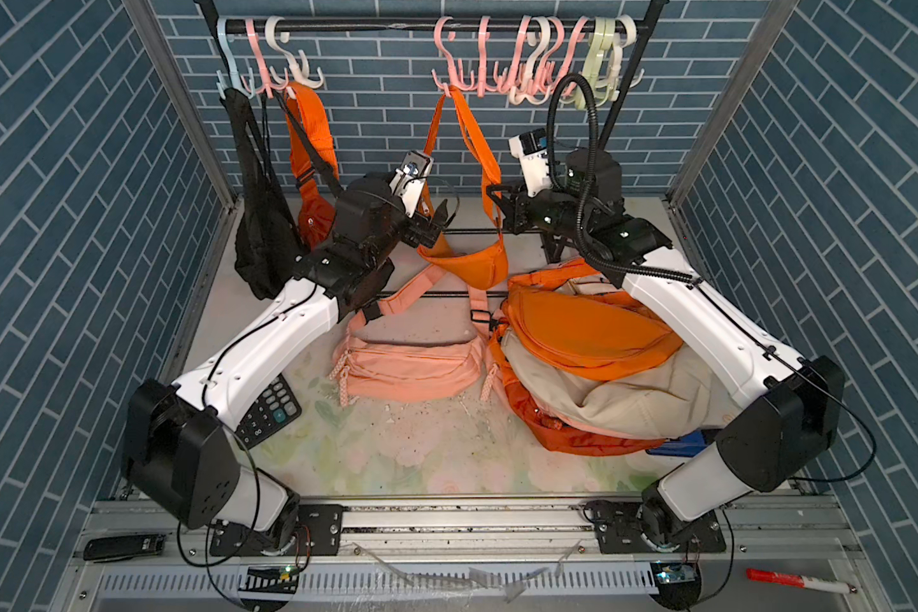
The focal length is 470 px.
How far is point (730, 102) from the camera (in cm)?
102.7
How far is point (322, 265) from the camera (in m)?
0.574
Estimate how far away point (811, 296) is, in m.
0.825
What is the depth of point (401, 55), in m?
0.963
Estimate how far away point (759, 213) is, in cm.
96.1
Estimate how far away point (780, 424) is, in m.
0.415
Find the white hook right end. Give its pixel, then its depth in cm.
(625, 29), 65.6 cm
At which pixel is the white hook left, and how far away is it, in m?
(295, 73), 0.726 m
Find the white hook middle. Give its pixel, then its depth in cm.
(522, 99), 73.4 cm
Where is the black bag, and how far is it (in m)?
(269, 242), 0.834 m
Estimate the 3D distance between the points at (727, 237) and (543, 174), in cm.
64.7
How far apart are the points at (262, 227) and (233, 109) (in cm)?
20.2
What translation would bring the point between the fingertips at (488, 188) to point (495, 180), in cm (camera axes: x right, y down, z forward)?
0.9, -1.1, -2.1
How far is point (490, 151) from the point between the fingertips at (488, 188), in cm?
6.3
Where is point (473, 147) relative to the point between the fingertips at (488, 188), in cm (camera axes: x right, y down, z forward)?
-2.8, -6.0, -4.0
